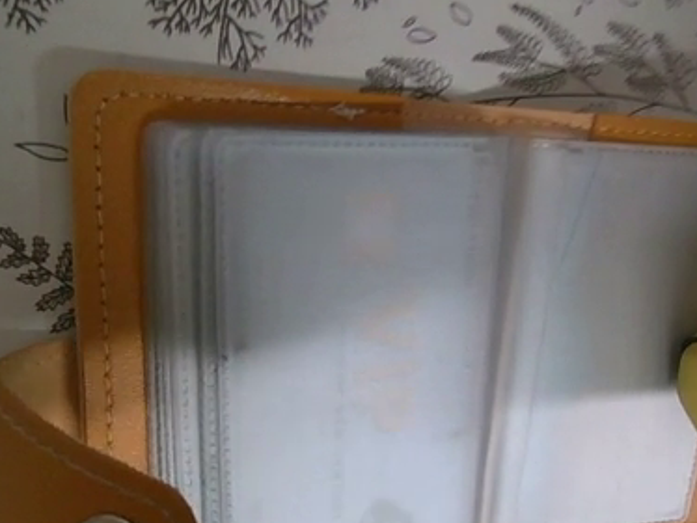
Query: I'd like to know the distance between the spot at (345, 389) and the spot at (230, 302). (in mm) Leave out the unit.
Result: 28
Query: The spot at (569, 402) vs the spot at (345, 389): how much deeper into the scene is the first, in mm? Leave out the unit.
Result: 30
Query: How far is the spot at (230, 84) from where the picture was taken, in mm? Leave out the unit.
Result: 120
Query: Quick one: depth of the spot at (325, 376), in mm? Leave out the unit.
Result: 129
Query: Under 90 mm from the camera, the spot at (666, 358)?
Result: no
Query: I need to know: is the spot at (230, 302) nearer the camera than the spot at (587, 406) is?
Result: yes
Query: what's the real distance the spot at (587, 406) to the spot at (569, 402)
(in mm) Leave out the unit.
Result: 6
